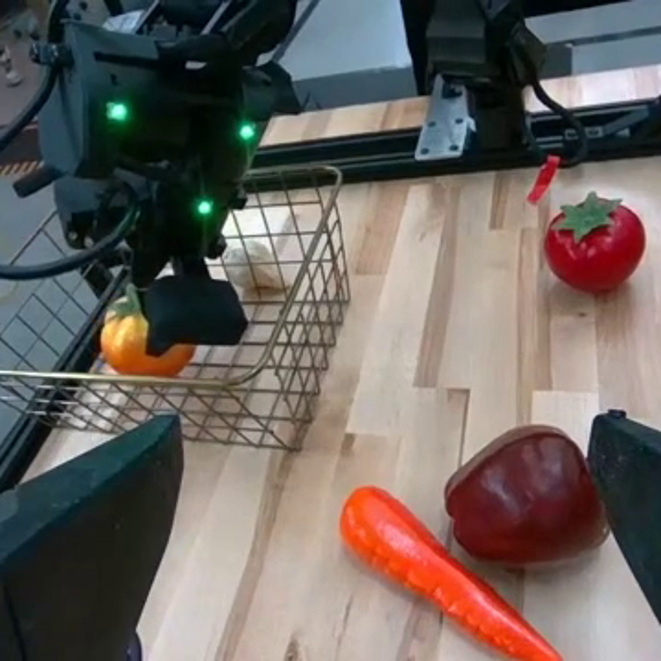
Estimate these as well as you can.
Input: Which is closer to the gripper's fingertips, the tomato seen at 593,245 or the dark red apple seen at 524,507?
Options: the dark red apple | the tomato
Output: the dark red apple
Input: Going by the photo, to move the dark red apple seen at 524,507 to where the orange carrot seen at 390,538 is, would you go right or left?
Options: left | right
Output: left
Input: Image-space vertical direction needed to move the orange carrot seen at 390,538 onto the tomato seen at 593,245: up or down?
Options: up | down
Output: up
